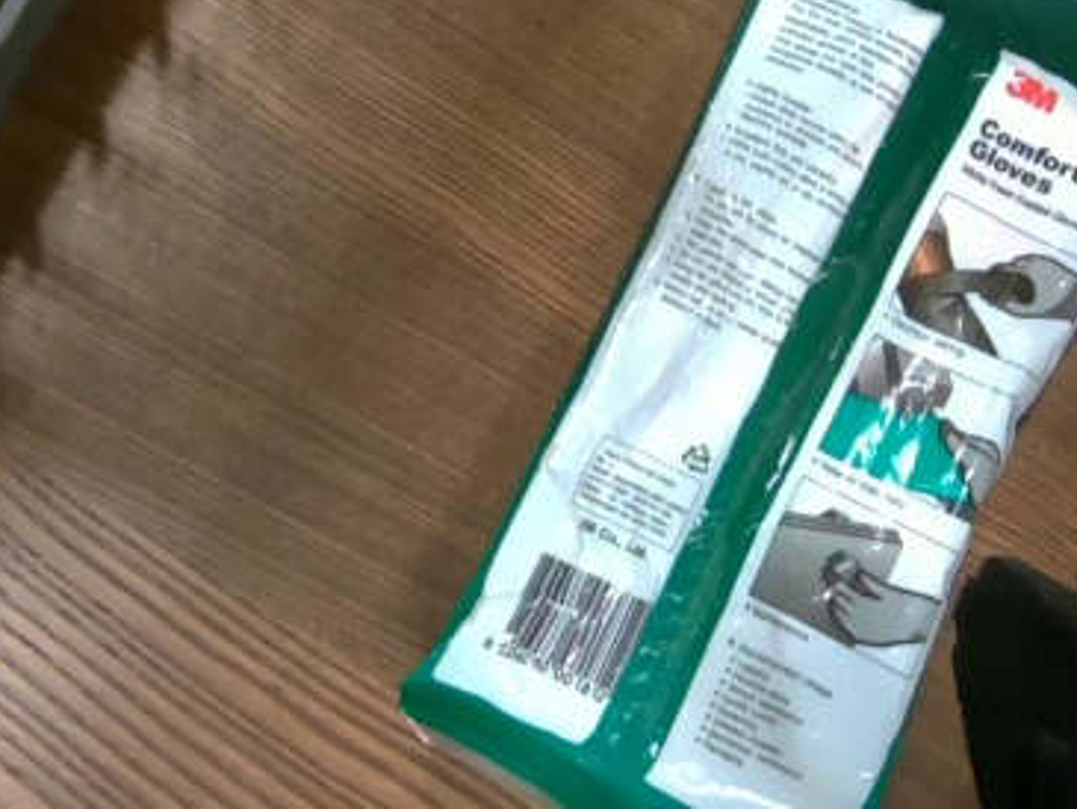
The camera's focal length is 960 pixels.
What gripper opening do I need for the printed barcode?
(a) 60 mm (b) 35 mm
b
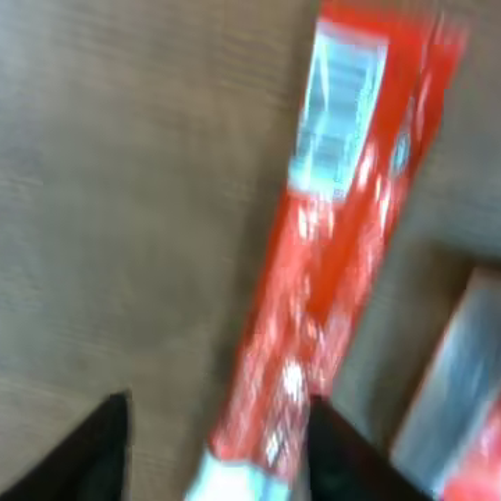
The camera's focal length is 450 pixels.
What gripper opening do I need for the barcode?
15 mm
